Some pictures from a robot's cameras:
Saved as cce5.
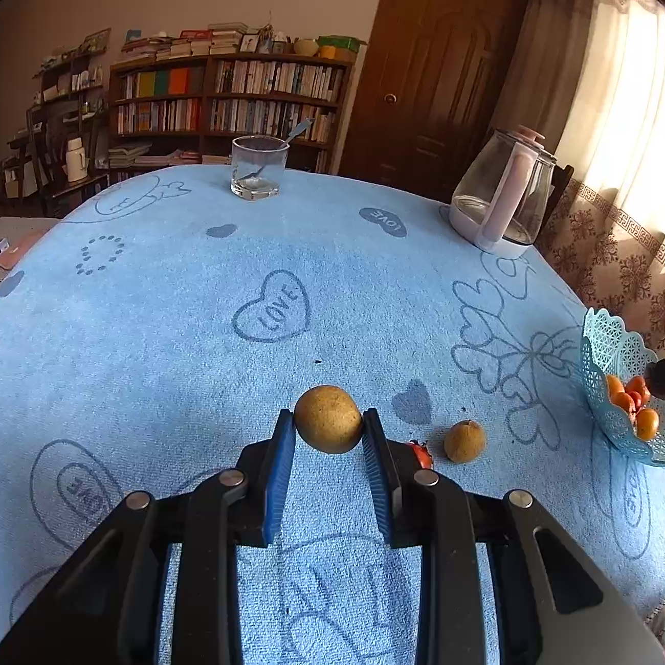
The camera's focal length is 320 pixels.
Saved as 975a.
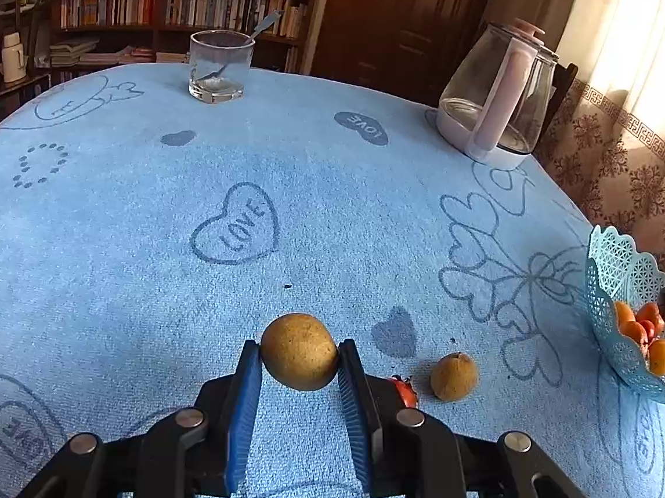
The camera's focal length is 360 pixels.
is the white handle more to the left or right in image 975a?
right
